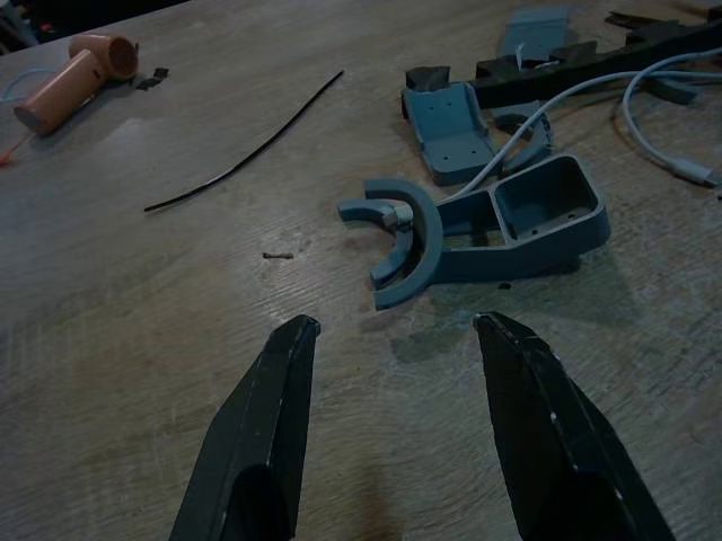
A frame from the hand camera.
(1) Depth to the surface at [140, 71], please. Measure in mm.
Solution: I'd estimate 422 millimeters.
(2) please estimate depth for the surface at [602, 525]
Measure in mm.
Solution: The camera is 64 millimeters from the surface at [602, 525].
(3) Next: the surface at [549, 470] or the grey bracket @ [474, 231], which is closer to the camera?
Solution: The surface at [549, 470] is closer.
